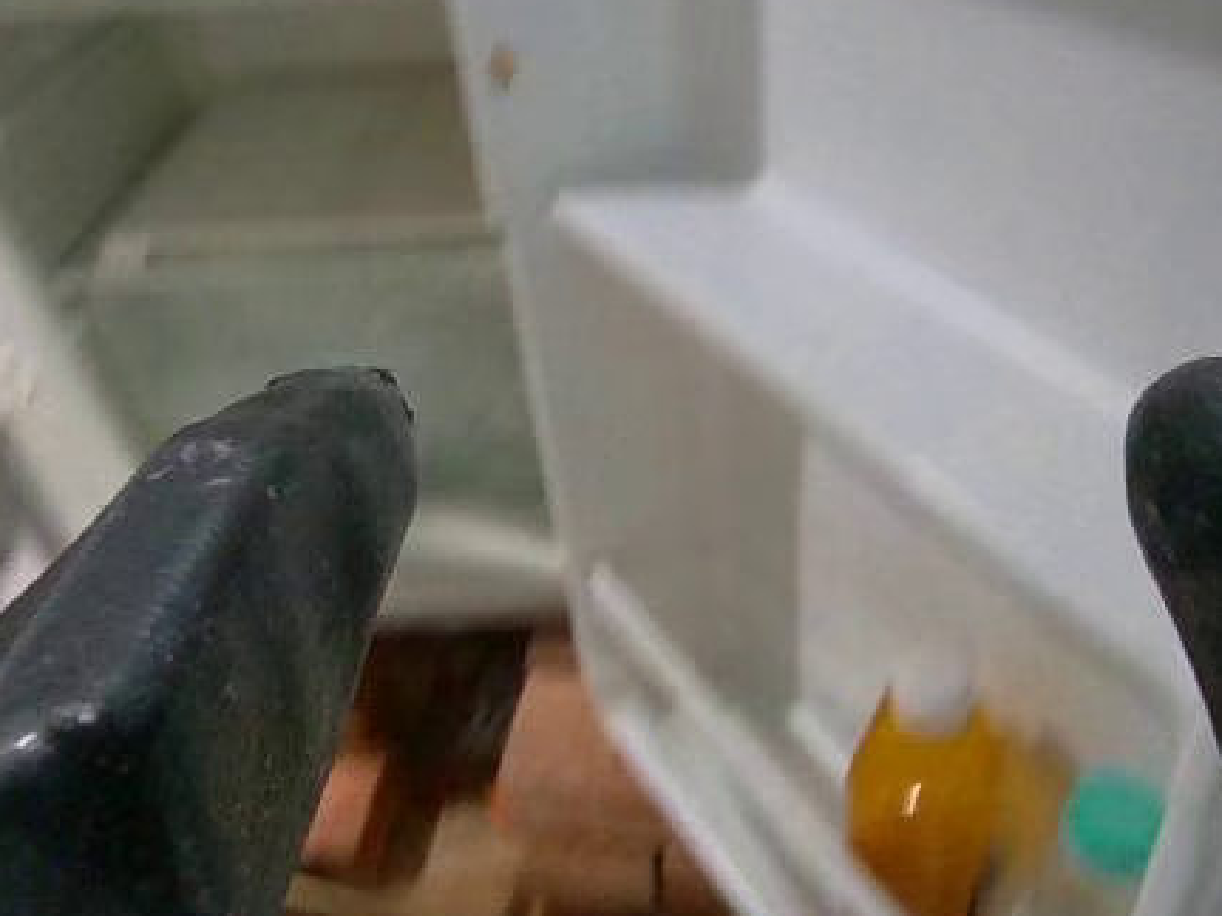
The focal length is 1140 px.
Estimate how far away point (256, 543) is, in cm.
6.9
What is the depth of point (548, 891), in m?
0.762
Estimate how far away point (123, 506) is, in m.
0.070
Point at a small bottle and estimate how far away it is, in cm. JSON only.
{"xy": [925, 781], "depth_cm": 40.1}
